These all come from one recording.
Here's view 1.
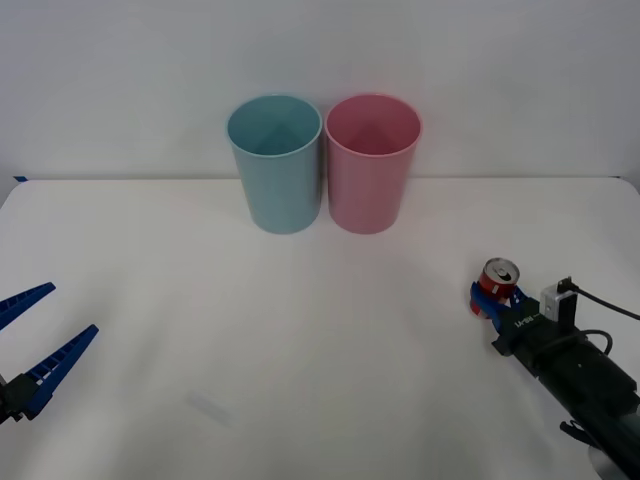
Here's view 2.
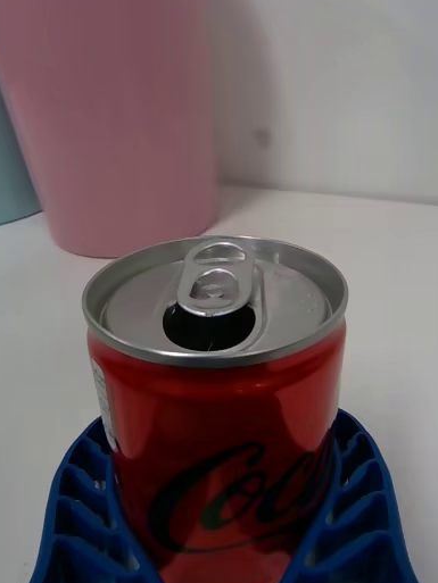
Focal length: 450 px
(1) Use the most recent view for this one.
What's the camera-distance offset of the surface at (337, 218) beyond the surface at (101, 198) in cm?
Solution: 5.5 cm.
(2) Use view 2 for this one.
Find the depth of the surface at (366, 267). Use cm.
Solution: About 30.5 cm.
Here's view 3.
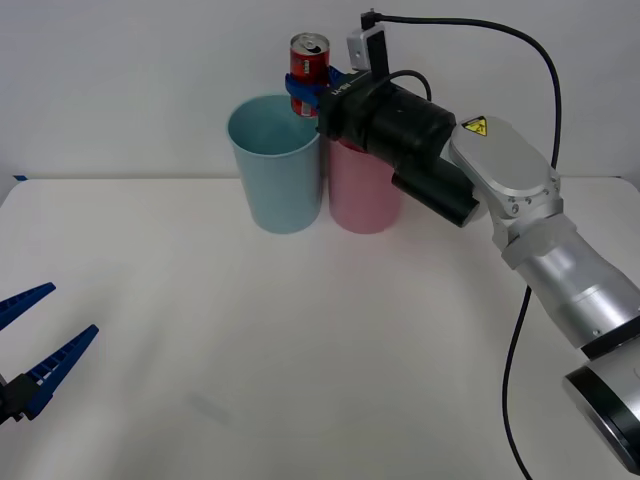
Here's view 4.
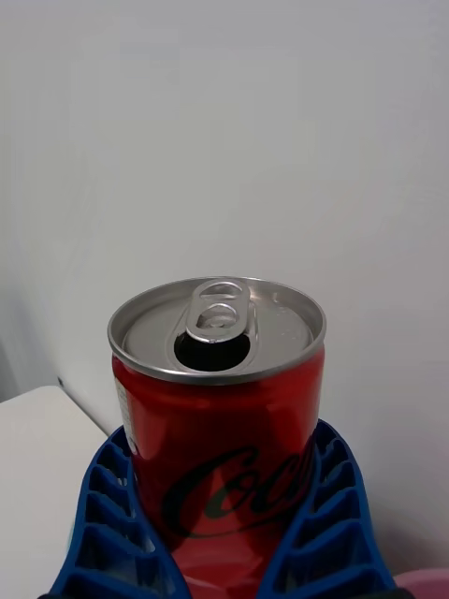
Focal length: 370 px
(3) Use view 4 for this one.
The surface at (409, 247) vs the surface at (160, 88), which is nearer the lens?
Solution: That's the surface at (409, 247).
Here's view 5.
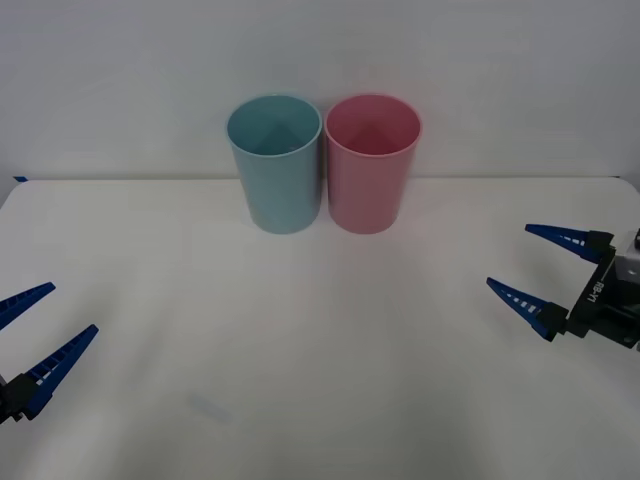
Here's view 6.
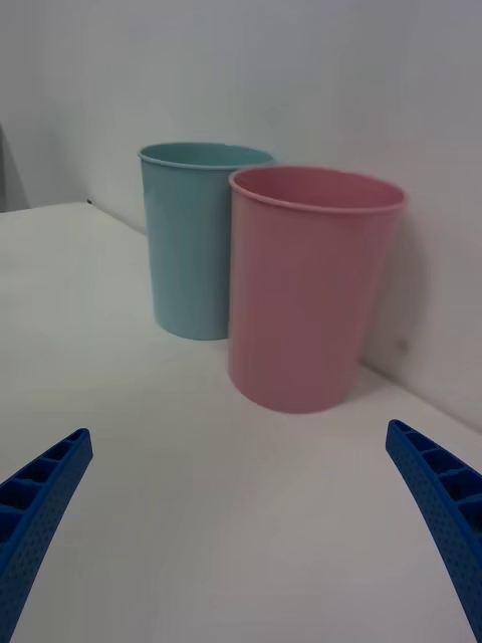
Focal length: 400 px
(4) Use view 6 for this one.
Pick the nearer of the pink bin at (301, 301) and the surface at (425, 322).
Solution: The pink bin at (301, 301), I think.
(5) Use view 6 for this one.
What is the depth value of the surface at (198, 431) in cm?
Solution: Roughly 39.3 cm.
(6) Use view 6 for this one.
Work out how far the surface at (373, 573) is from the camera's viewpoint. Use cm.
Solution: Roughly 28.8 cm from the viewpoint.
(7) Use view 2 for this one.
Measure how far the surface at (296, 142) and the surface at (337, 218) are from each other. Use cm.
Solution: The distance is about 8.3 cm.
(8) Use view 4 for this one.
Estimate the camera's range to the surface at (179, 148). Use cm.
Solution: 29.1 cm from the camera.
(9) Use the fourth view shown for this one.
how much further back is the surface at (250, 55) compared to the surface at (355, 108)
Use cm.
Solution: Around 3.7 cm, I think.
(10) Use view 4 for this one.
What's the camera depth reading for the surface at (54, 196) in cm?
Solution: Roughly 50.4 cm from the viewpoint.
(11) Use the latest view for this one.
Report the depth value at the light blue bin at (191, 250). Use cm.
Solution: Close to 45.4 cm.
